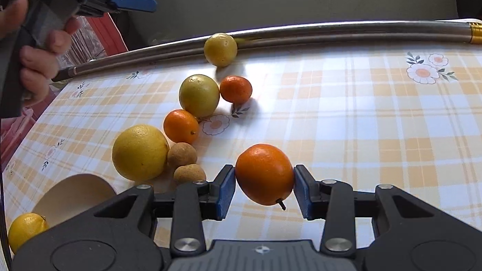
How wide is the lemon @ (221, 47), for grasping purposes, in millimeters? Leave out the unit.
46
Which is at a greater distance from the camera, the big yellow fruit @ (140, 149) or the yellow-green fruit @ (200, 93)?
yellow-green fruit
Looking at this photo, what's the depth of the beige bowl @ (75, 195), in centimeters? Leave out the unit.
22.7
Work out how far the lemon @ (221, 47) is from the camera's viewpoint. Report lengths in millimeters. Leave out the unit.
335
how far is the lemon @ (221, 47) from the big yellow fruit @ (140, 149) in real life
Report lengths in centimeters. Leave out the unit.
18.0
